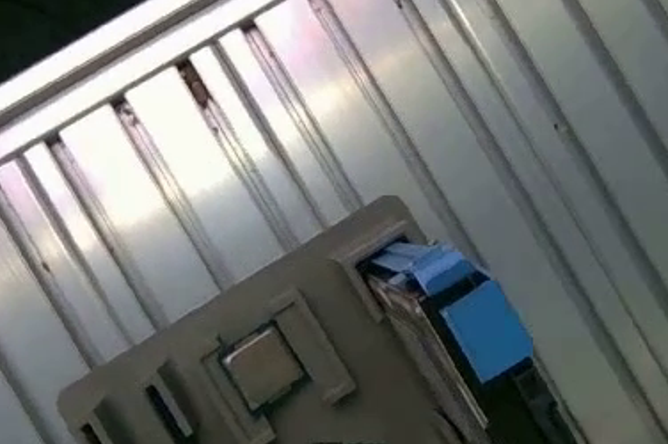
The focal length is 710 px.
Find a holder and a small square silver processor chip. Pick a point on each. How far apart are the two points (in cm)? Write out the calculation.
Holder: at (272, 428), depth ~ 35.5 cm
Small square silver processor chip: at (256, 372), depth ~ 35.2 cm
Difference in the image plane ~ 3.1 cm
Depth difference = 35.5 - 35.2 = 0.3 cm
Total distance = sqrt(difference in the image plane**2 + depth difference**2) = sqrt(3.1**2 + 0.3**2) = 3.1 cm
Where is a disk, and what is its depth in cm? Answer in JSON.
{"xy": [466, 318], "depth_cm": 21.5}
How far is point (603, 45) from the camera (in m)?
0.386
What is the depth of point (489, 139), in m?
0.382
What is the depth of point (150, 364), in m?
0.358
